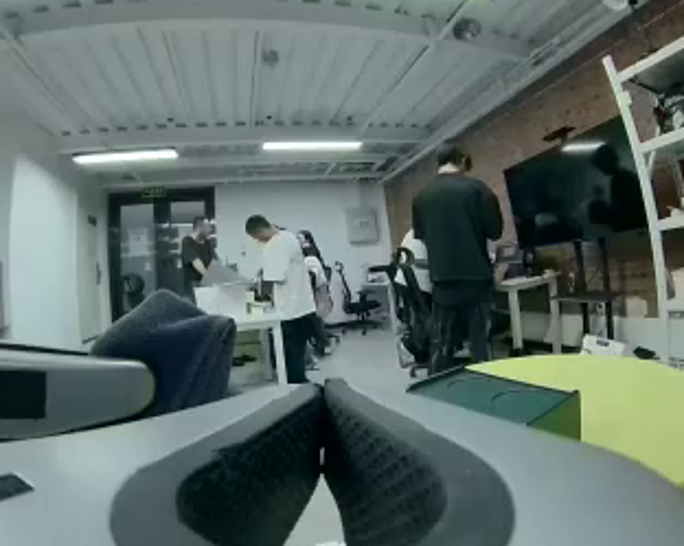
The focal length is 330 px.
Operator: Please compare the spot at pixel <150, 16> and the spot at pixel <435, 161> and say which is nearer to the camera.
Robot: the spot at pixel <150, 16>
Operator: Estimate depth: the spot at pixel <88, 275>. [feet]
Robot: 13.7 ft
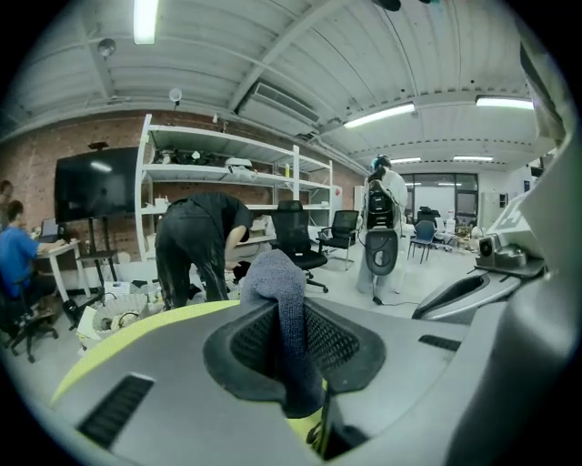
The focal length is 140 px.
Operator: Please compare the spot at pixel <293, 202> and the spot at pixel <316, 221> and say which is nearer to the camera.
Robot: the spot at pixel <293, 202>
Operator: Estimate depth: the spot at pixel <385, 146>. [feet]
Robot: 10.9 ft
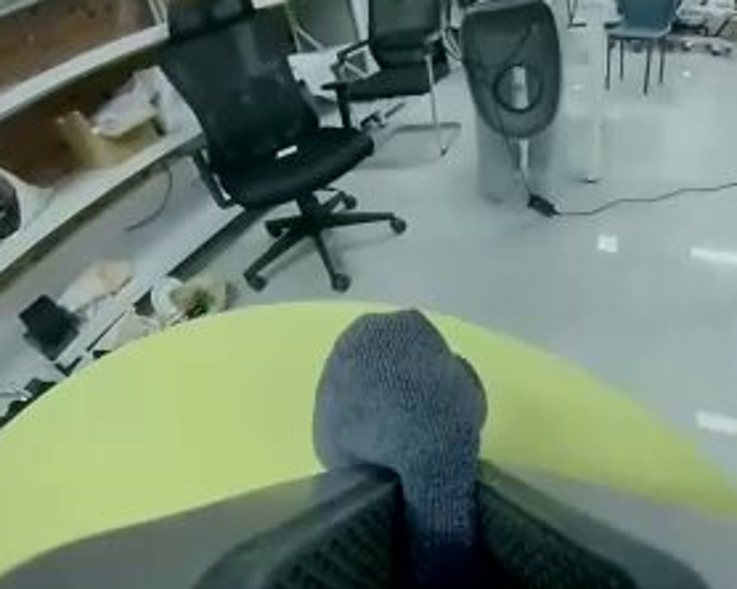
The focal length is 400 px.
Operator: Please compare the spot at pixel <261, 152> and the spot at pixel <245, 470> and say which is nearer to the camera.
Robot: the spot at pixel <245, 470>
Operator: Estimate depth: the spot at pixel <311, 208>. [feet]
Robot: 5.3 ft
